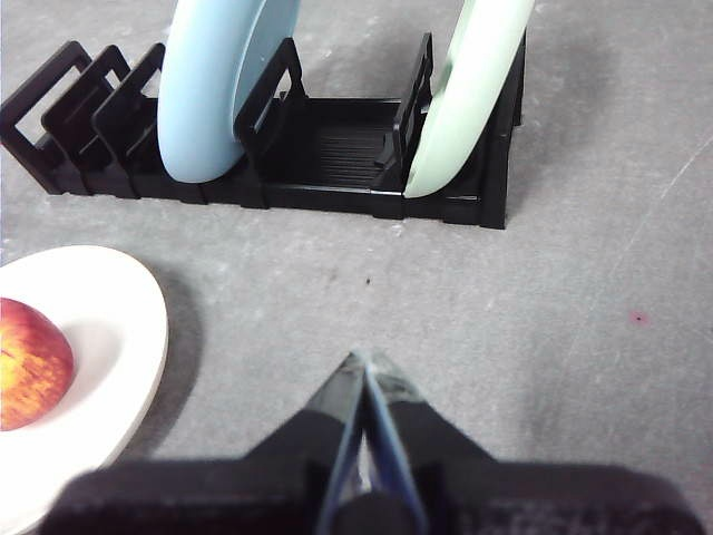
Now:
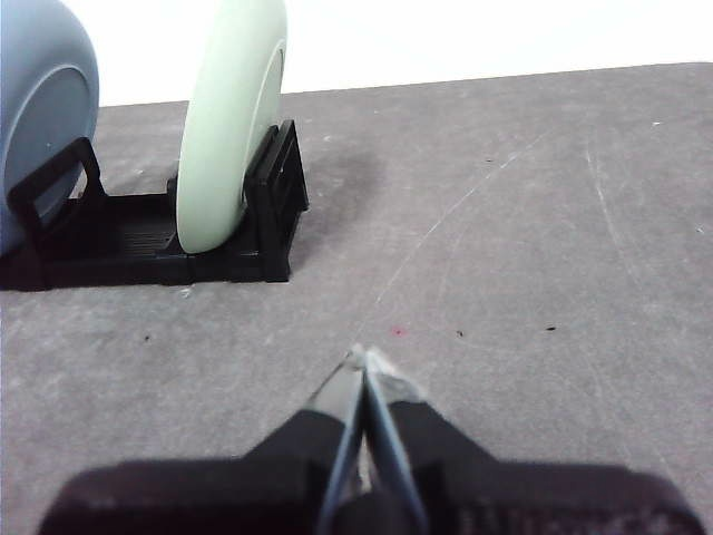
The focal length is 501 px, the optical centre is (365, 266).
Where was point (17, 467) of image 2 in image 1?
[278, 405]
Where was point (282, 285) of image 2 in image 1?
[498, 234]
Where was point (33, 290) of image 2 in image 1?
[255, 207]
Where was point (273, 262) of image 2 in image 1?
[493, 211]
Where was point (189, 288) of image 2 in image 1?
[401, 224]
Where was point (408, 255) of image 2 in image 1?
[651, 209]
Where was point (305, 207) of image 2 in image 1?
[519, 122]
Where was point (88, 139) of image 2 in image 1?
[292, 39]
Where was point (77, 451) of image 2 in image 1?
hidden
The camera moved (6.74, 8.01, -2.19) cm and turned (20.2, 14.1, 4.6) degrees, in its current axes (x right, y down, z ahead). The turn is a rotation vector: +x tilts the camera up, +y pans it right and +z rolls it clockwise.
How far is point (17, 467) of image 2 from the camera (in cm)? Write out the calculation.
Match in image 1: (278, 405)
Lens distortion: small
Corrected for the turn = (278, 405) rotated by (-20.2, -14.1, -4.6) degrees = (132, 666)
Shift in y = 666 - 467 = 199 px
Pixels from centre = 666 - 266 = 400 px
Depth = (focal length * move down - pixels from centre * move ahead) / shift = (501 * 8.01 - 400 * (-2.19)) / 199 = (4013.01 - (-876)) / 199 = 4889.01 / 199 = 24.6 cm
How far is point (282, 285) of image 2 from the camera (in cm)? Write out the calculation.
Match in image 1: (498, 234)
Lens distortion: small
Corrected for the turn = (498, 234) rotated by (-20.2, -14.1, -4.6) degrees = (377, 408)
Shift in y = 408 - 285 = 123 px
Pixels from centre = 408 - 266 = 142 px
Depth = (focal length * move down - pixels from centre * move ahead) / shift = (501 * 8.01 - 142 * (-2.19)) / 123 = (4013.01 - (-310.98)) / 123 = 4323.99 / 123 = 35.2 cm
